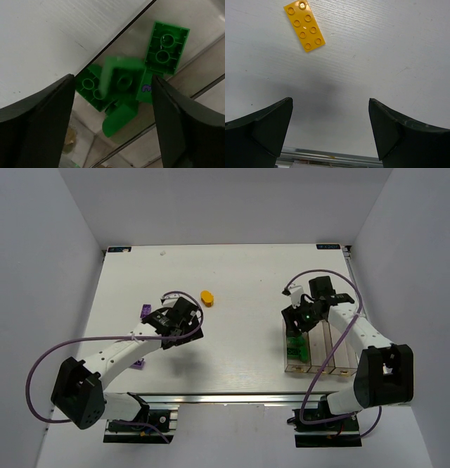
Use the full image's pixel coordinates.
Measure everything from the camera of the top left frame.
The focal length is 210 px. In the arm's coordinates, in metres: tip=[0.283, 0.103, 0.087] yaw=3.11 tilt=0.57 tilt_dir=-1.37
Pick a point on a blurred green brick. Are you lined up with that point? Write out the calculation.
Blurred green brick: pixel (120, 79)
Spot straight below the gripper: (125, 49)
Error right in the picture: about -0.001 m
Error up in the picture: about -0.022 m
Picture right, in the arm's axes = (cos(yaw), sin(yaw)) = (cos(3.11), sin(3.11)) = (-1.000, 0.032)
Picture up, in the arm's axes = (-sin(yaw), cos(yaw)) = (-0.032, -1.000)
Move = error right * picture right + error up * picture up = -0.001 * (-1.000, 0.032) + (-0.022) * (-0.032, -1.000) = (0.002, 0.022) m
New position = tip + move = (0.283, 0.103) + (0.002, 0.022) = (0.285, 0.125) m
Distance to move = sqrt(0.002^2 + 0.022^2) = 0.022 m
Lined up (within 0.02 m)? 0.022 >= 0.02, so no
